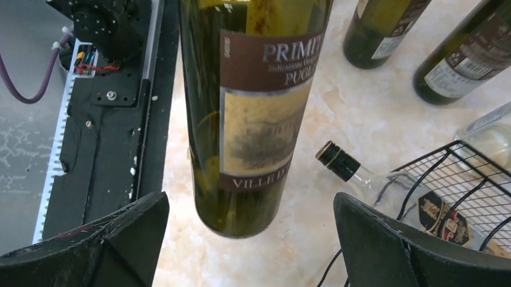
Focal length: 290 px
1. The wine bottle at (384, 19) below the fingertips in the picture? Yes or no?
No.
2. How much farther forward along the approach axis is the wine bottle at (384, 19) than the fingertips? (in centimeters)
Close to 25.9 cm.
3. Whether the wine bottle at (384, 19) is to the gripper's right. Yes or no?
Yes
